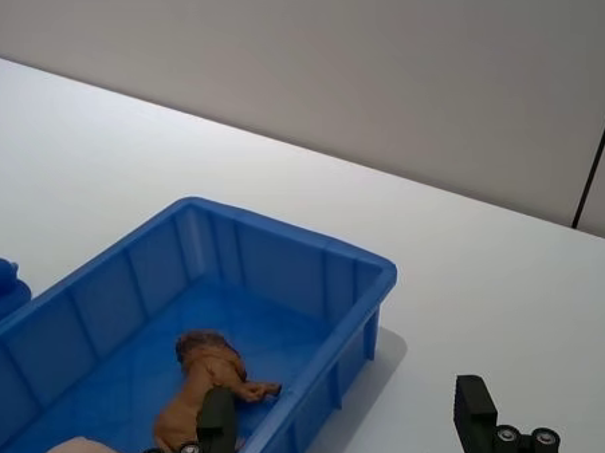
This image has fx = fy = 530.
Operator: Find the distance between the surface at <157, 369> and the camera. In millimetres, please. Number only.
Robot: 359
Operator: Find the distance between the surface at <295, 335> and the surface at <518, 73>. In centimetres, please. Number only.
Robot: 29.4
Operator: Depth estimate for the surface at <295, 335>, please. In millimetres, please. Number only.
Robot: 380
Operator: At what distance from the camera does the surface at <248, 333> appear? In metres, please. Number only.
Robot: 0.384
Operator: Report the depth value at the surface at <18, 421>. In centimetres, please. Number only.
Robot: 31.8
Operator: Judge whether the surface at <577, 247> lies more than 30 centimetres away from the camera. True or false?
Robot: true
